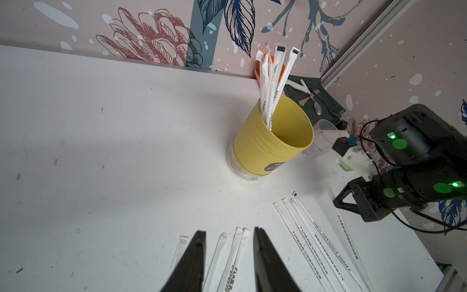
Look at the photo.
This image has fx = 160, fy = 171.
[INFO] viewer distance to the yellow cup: 28cm
[INFO] width of the yellow cup in scene: 10cm
[INFO] object length the yellow cup: 18cm
